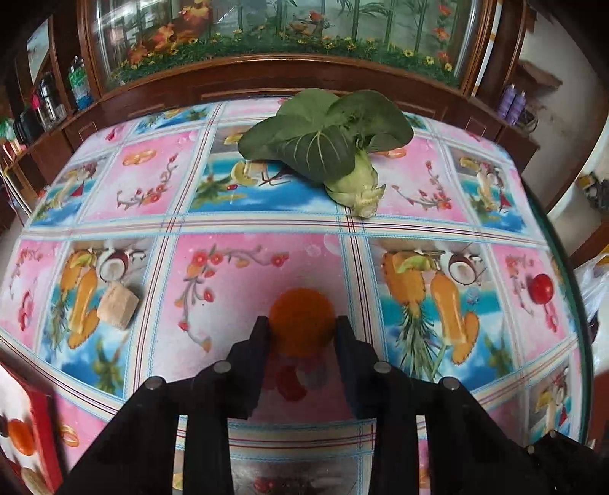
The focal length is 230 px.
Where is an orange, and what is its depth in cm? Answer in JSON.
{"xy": [301, 316], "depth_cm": 10.6}
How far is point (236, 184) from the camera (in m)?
0.191
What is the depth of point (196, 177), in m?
0.194
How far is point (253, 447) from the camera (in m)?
0.094
